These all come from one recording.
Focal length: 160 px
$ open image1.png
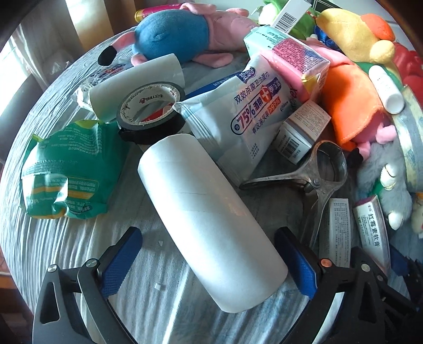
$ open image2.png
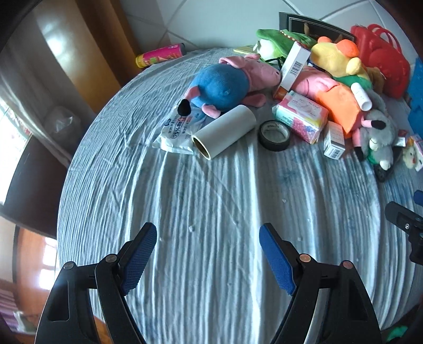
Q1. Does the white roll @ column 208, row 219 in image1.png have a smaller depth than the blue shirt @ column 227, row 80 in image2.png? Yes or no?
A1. yes

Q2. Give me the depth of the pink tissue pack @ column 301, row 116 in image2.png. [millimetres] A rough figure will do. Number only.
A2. 209

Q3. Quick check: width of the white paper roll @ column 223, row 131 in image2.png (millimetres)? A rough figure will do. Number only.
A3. 45

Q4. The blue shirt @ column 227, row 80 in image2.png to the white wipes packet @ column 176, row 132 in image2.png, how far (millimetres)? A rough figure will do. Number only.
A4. 122

